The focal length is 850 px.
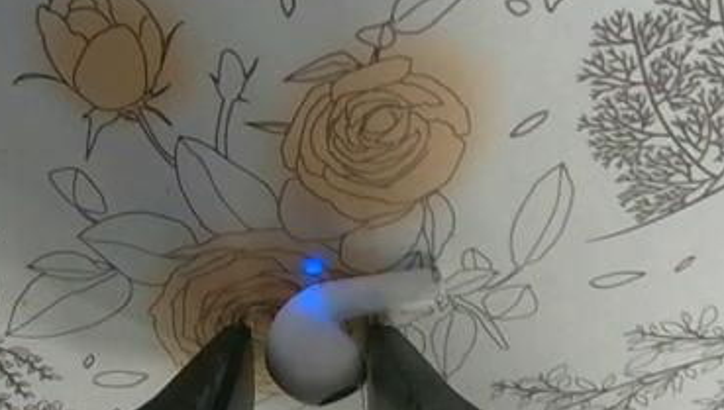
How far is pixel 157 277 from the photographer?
0.449 ft

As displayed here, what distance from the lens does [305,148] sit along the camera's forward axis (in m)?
0.123

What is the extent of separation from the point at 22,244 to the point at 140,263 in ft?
0.061

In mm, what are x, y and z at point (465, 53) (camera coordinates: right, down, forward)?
(14, -20, 115)

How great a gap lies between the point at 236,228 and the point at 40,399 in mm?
56

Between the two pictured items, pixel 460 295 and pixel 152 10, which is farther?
pixel 460 295

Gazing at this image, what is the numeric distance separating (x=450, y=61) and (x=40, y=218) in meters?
0.066

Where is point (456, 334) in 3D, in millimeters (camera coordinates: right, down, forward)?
(16, 23, 151)

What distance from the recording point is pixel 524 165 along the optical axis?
5.04 inches

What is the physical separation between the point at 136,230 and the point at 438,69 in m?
0.052

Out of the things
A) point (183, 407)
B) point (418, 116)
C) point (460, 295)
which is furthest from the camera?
point (460, 295)

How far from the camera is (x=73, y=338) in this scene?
144 mm

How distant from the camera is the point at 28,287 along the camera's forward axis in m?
0.136

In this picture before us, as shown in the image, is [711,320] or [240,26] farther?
[711,320]

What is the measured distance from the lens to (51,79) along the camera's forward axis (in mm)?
113

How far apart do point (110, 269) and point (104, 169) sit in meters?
0.020

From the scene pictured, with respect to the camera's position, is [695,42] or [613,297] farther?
[613,297]

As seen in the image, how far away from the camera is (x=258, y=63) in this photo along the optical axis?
0.114 meters

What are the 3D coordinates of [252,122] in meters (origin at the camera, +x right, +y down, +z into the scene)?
(-0.016, -0.012, 0.120)

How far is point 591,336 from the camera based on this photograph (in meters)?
0.153

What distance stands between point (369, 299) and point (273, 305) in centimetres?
1.6

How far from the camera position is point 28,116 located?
116mm

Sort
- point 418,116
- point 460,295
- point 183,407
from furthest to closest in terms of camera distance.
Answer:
point 460,295
point 418,116
point 183,407
